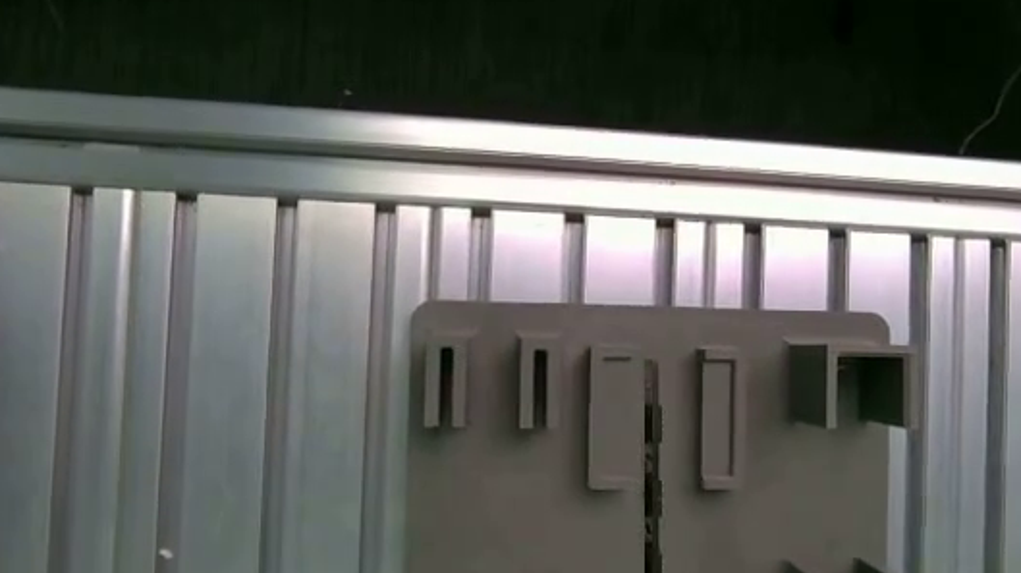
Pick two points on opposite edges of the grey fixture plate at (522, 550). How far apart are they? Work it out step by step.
Actual size: about 20.5 cm
Opposite edges: (408, 505), (885, 513)
Apparent size = sqrt((885 - 408)^2 + (513 - 505)^2) = 477 px
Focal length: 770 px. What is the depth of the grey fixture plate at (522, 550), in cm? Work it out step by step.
Depth = focal length * actual size / apparent size = 770 * 20.5 / 477 = 33.1 cm
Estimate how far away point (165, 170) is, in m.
0.306
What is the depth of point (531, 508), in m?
0.317
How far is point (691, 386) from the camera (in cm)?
32.6
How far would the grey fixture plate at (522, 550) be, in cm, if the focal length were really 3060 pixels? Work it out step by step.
Depth = focal length * actual size / apparent size = 3060 * 20.5 / 477 = 131.5 cm
